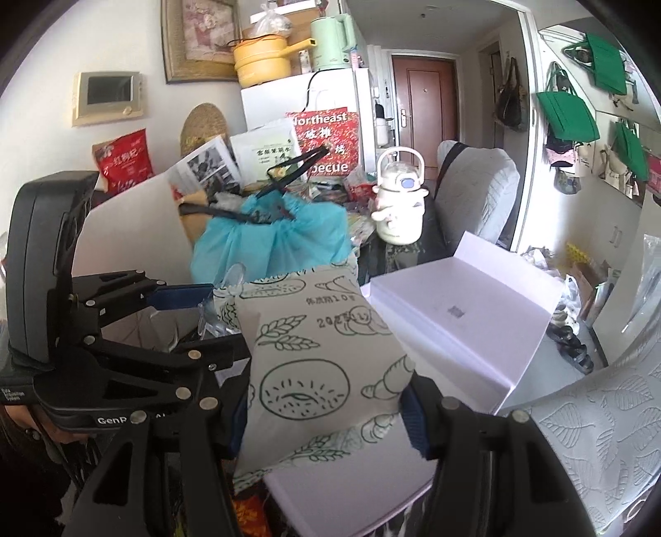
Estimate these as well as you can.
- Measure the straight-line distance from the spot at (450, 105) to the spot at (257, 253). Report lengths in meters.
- 3.965 m
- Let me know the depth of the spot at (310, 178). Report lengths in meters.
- 0.831 m
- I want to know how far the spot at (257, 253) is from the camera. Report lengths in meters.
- 0.264 m
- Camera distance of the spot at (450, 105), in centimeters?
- 265.0 cm
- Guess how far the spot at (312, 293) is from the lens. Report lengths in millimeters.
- 112 mm
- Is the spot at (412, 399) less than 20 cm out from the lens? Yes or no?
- Yes
